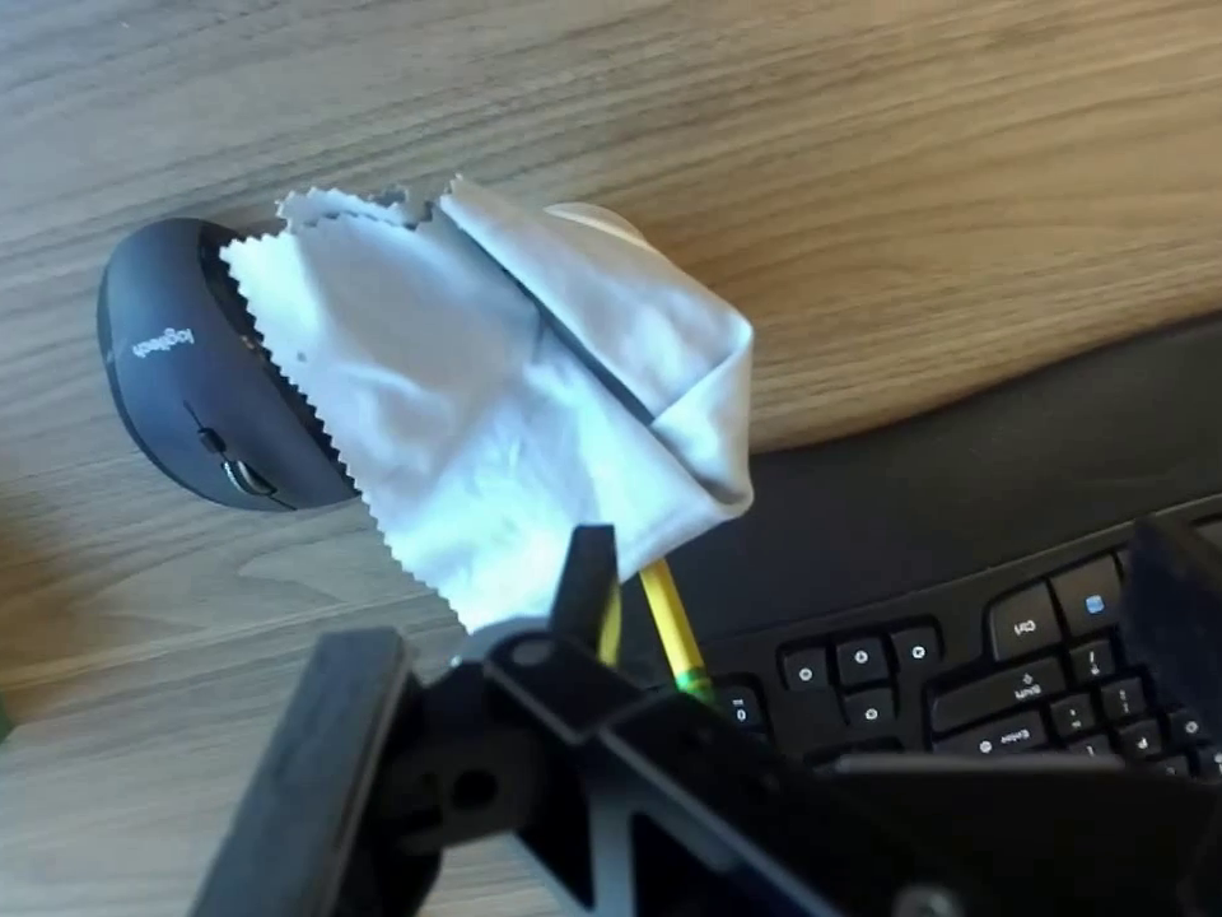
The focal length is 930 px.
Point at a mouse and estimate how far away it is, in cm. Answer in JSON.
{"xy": [224, 424], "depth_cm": 29.4}
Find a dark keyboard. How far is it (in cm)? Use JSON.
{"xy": [903, 600], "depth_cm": 33.7}
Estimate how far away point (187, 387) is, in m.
0.289
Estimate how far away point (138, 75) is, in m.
0.294
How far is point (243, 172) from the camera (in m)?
0.306
